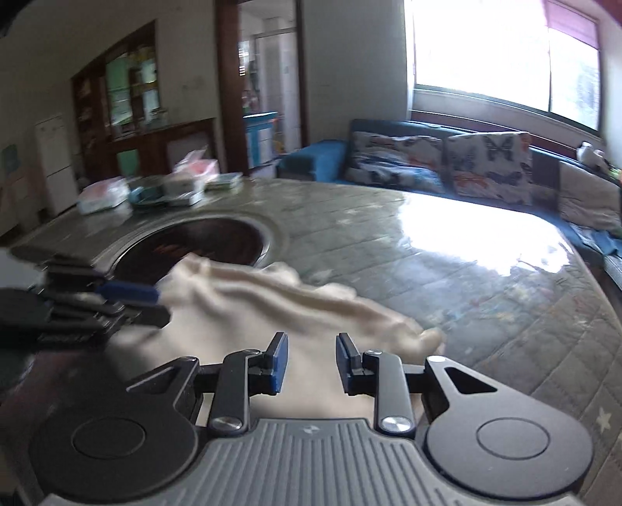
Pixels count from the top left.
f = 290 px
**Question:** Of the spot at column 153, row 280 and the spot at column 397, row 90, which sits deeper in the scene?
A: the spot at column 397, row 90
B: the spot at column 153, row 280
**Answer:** A

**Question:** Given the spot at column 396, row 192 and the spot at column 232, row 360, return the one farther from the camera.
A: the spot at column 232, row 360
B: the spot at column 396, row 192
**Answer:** B

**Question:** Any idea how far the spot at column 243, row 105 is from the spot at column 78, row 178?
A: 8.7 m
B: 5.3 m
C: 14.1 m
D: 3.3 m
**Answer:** D

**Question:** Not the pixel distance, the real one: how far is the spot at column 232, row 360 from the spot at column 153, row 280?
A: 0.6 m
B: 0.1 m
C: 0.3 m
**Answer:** C

